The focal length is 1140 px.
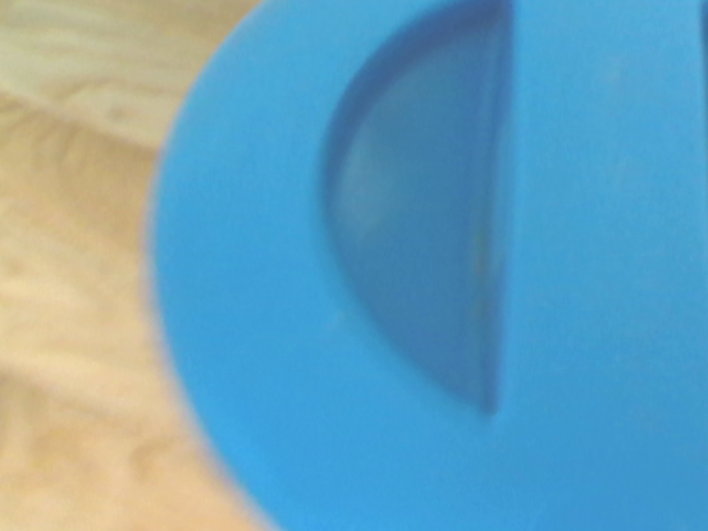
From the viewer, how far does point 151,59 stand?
0.453 metres

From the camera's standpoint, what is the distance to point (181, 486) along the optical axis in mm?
378

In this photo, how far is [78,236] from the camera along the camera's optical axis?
420 mm

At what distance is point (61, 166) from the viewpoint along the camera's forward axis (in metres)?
0.433

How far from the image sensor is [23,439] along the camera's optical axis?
0.387 metres

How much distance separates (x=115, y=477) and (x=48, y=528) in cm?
2.6

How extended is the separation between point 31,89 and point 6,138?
0.076ft

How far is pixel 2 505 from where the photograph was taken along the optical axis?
1.241 feet

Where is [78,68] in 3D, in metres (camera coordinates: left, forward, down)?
(0.108, 0.451, -0.077)

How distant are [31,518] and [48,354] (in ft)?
0.184

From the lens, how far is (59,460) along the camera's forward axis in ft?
1.259

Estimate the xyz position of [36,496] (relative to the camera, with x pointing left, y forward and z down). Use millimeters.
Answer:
(103, 379, 75)

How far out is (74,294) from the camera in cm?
41.0
